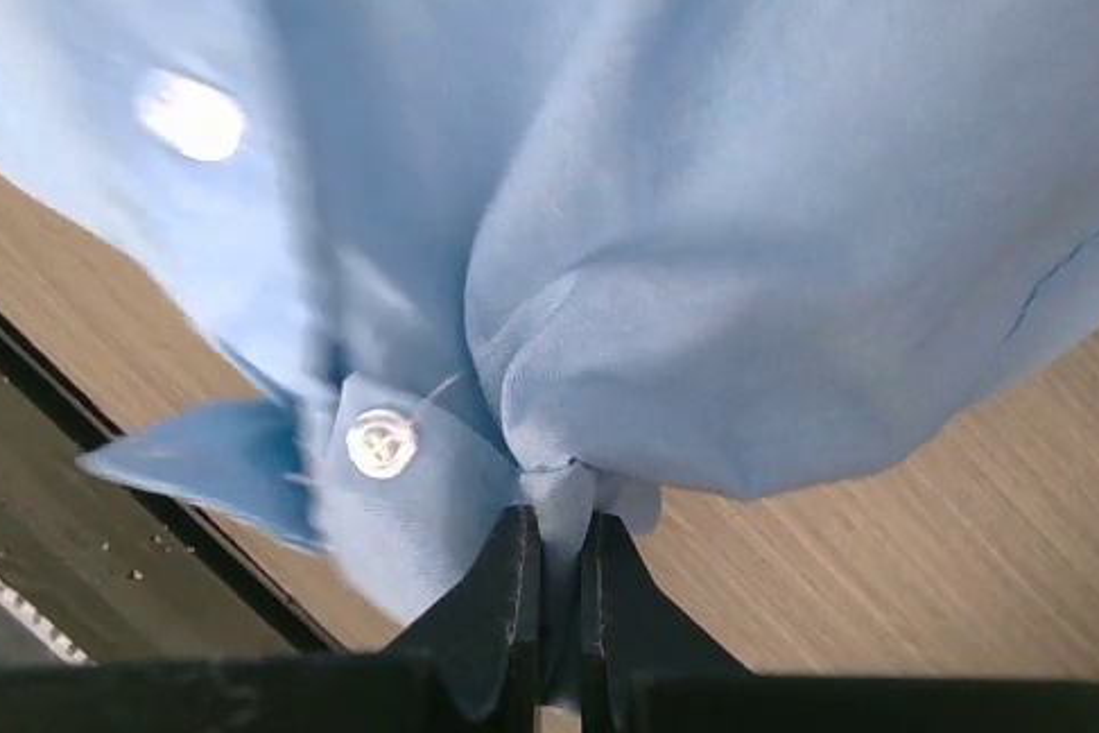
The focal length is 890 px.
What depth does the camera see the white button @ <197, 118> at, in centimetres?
The depth is 15.6 cm.
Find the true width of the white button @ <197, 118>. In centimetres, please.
That'd be about 1.2 cm.
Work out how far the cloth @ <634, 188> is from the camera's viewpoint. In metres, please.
Approximately 0.159 m.
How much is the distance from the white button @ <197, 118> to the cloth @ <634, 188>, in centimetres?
It's about 7.9 cm.
